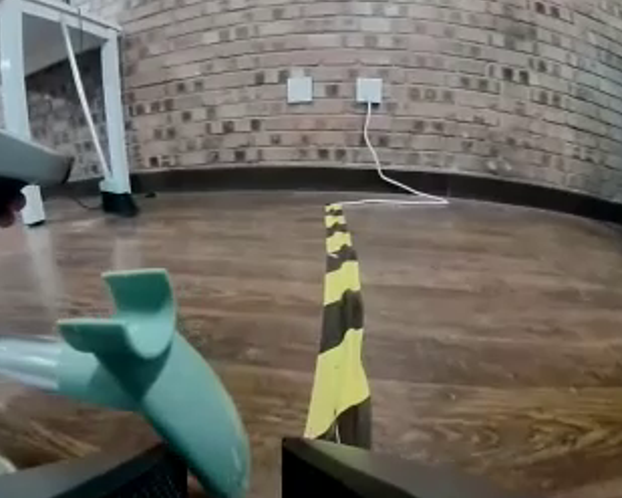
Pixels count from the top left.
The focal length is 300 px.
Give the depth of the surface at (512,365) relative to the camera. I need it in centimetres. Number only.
23.7
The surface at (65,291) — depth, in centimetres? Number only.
30.8
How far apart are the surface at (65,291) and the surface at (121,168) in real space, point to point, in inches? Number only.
42.0
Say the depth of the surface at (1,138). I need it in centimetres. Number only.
12.6
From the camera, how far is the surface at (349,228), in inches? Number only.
25.0
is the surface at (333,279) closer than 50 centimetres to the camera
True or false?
true
